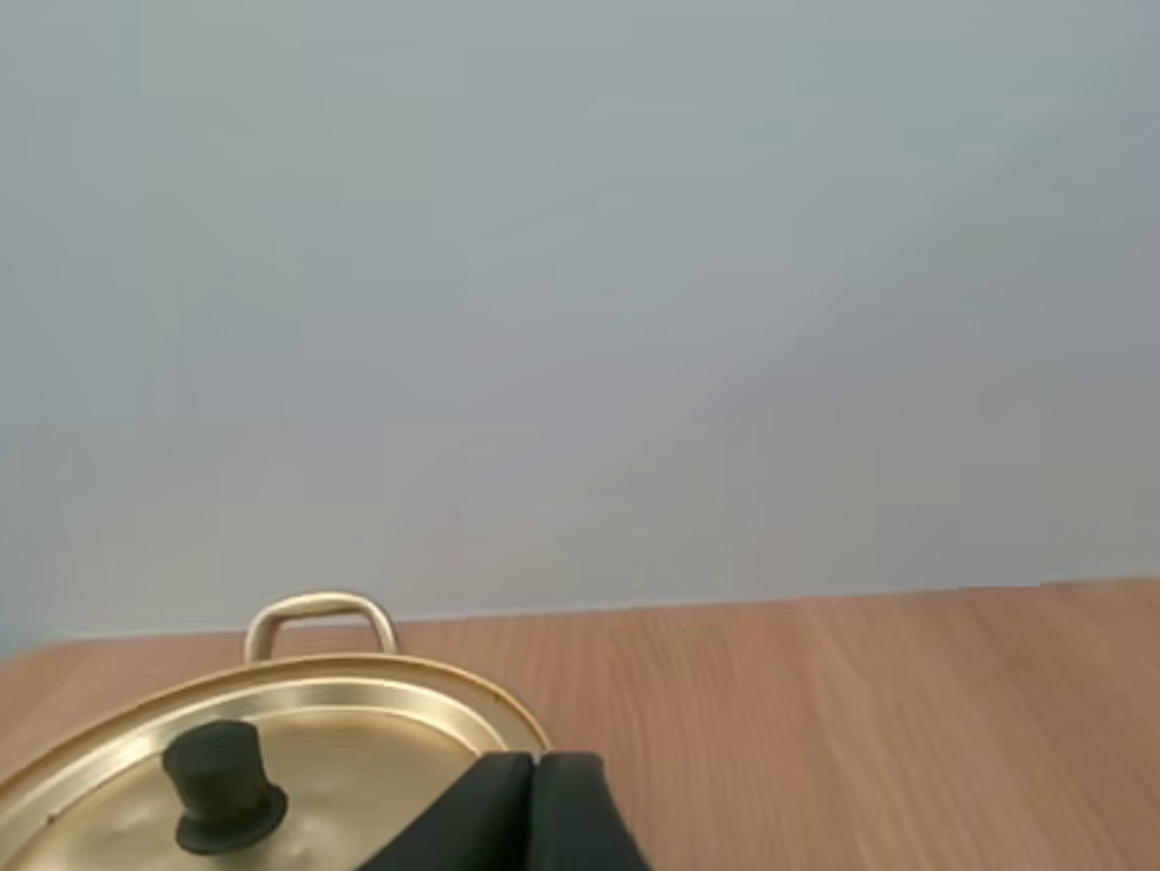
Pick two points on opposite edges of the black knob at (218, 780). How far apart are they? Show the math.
Physical span ≈ 3.1 cm
Opposite edges: (200, 725), (241, 847)
Span in pixels = √((241 - 200)² + (847 - 725)²) = 129 px
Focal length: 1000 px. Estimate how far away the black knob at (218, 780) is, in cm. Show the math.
Distance from the camera = focal length × physical span / span in pixels = 1000 × 3.1 / 129 = 24.0 cm
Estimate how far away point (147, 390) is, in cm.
45.8
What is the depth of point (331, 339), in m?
0.448
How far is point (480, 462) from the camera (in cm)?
47.6
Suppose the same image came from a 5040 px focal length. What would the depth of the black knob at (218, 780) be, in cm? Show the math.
Distance from the camera = focal length × physical span / span in pixels = 5040 × 3.1 / 129 = 121.1 cm
